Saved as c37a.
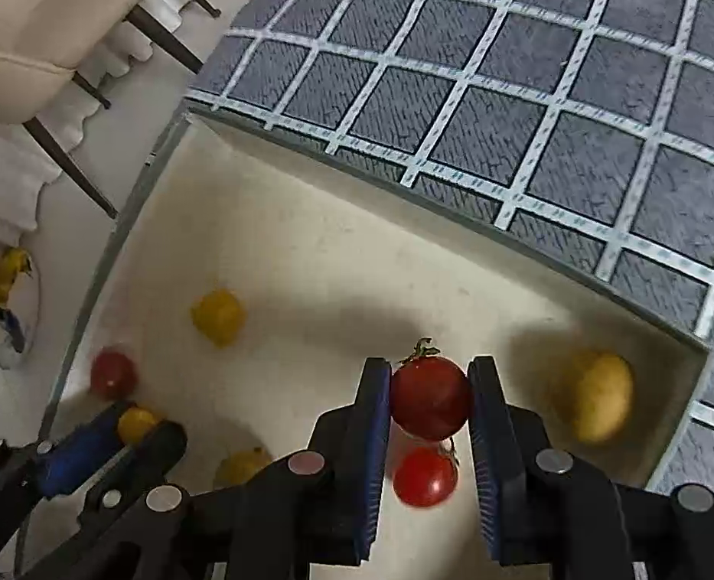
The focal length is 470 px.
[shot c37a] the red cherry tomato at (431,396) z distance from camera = 109 millimetres
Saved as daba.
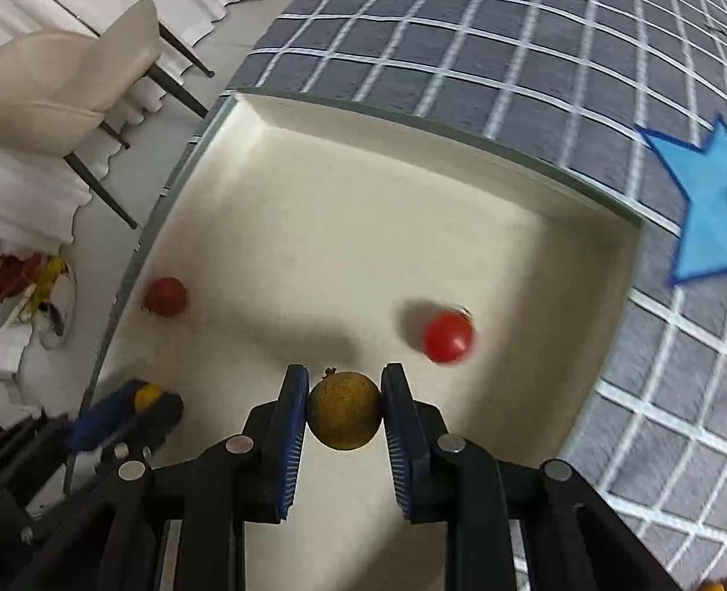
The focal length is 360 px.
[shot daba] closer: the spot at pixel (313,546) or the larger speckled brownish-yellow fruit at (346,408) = the larger speckled brownish-yellow fruit at (346,408)
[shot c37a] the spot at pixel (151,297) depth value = 207 millimetres
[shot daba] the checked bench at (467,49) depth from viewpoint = 170 millimetres
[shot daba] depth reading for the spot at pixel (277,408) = 92 millimetres
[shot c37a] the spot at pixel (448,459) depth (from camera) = 133 millimetres
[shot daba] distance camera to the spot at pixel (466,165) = 140 millimetres
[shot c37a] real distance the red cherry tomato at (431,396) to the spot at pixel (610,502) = 53 millimetres
